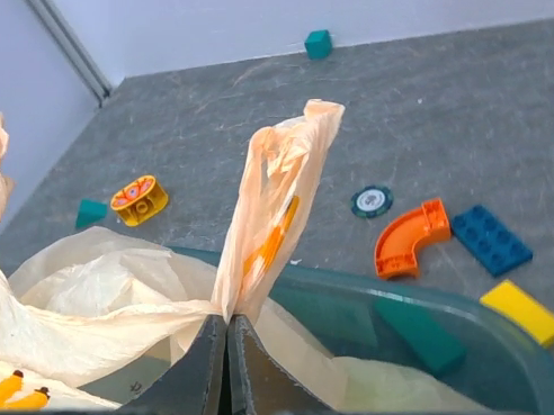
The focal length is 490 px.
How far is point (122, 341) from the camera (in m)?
0.191
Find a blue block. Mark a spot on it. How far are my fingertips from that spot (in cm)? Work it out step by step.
Where the fingertips would meet: pixel (229, 325), depth ≈ 14.9 cm
Blue block: pixel (499, 250), depth ≈ 36.9 cm
Forward = object depth - fingertip depth = 36.9 - 14.9 = 22.0 cm
Right of the fingertips ≈ 20.4 cm
Down from the fingertips ≈ -3.2 cm
Total distance = √(forward² + right² + down²) = √(22.0² + 20.4² + (-3.2)²) = 30.2 cm
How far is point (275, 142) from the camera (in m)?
0.156
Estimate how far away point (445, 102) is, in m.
0.501
